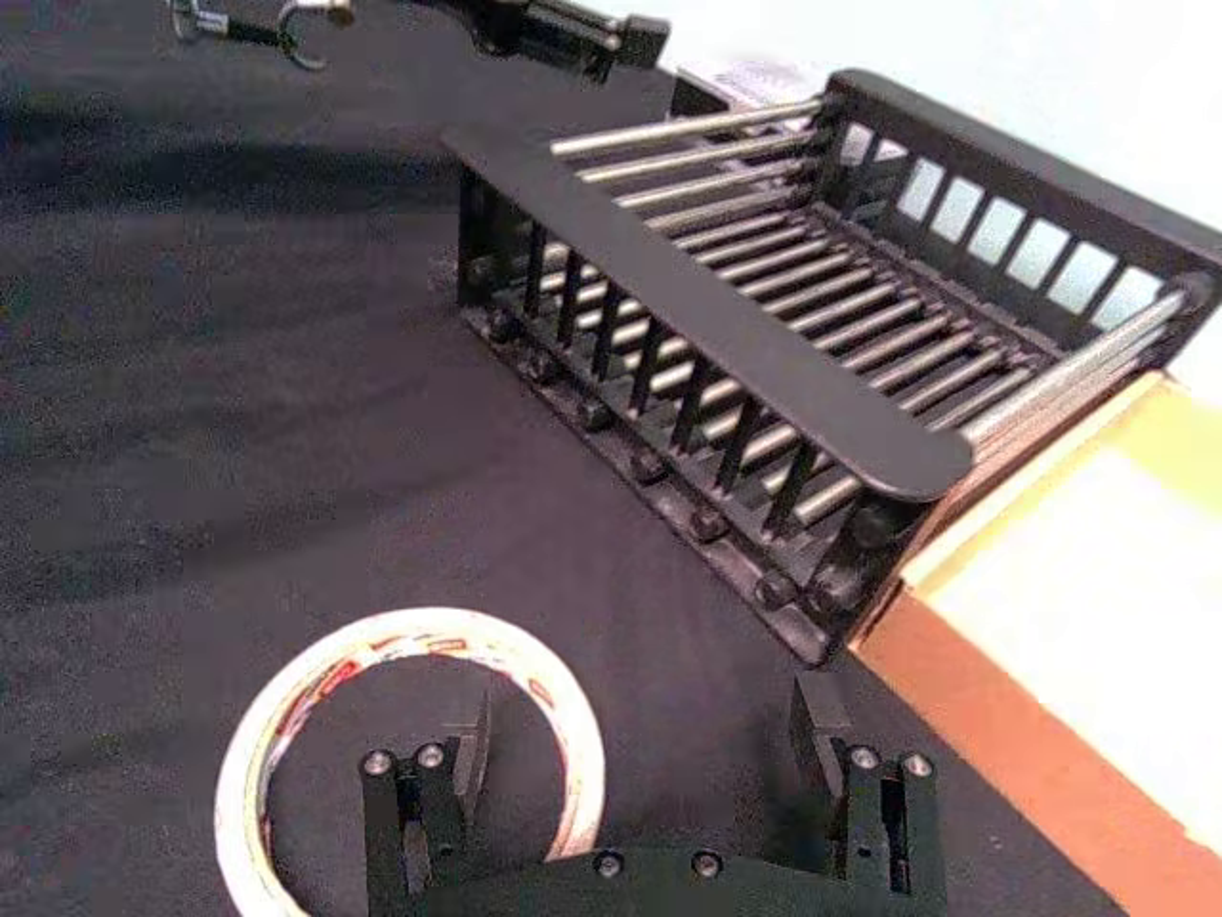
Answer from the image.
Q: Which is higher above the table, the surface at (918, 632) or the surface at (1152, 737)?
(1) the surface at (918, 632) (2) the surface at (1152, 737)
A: 1
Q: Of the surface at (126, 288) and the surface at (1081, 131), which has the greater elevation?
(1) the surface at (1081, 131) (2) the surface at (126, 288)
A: 1
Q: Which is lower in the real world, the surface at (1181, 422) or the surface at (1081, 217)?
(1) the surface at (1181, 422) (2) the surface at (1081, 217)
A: 1
